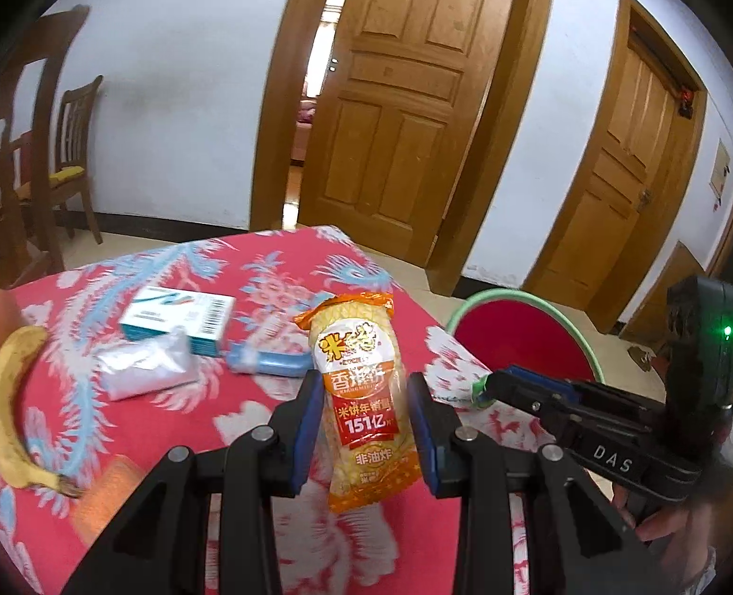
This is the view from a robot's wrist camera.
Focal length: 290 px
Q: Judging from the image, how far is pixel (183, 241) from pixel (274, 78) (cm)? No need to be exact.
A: 90 centimeters
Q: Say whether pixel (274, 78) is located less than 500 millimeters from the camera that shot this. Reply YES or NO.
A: NO
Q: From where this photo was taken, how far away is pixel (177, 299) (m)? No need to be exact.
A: 0.20 meters
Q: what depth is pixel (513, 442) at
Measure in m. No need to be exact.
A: 0.19 meters
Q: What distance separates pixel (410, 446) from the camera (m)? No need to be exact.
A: 0.11 meters
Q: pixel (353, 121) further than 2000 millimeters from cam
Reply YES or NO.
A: NO
